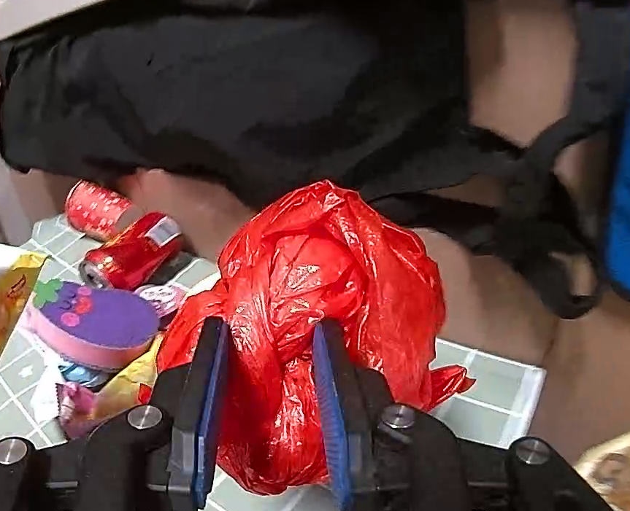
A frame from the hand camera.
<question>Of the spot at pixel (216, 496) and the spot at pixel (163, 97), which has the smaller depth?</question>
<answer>spot at pixel (216, 496)</answer>
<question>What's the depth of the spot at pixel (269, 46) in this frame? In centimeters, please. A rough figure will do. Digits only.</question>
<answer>26</answer>
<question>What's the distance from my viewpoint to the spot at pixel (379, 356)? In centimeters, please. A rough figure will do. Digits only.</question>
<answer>13</answer>
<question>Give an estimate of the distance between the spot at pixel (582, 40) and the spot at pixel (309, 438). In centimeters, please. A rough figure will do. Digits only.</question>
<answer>20</answer>
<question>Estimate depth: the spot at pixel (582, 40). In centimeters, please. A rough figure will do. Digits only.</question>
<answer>16</answer>
